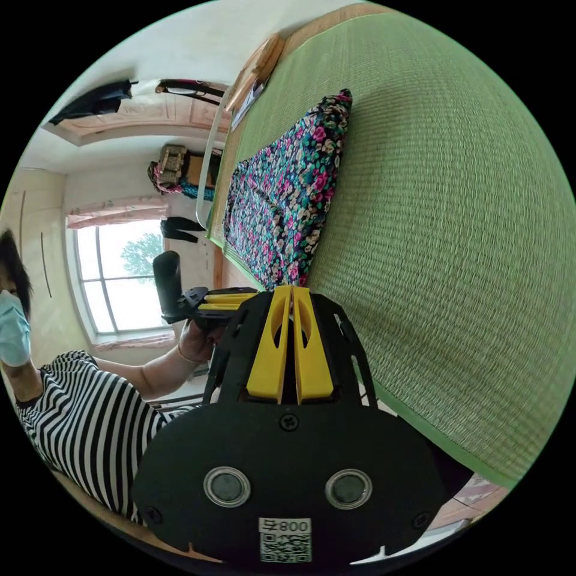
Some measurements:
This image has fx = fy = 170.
**Depth estimate for the surface at <186, 173>, please. [cm] Round it. Leave out the unit.**
129

**depth from camera for the surface at <235, 239>
[cm] Round it. Leave out the unit.**
47

**Camera distance of the surface at <403, 386> (cm)? Round it. Leave out the unit.**
14

**Give an estimate of the distance between the surface at <235, 239> and the surface at <245, 243>. [cm] Round it. Leave out the unit.**
10

**how far away is the surface at <378, 161> from the camera in this shot
[cm] Round it. Leave out the unit.**
15

**The surface at <370, 198> is how far from the camera (cm)? Round it. Leave out the unit.**
16

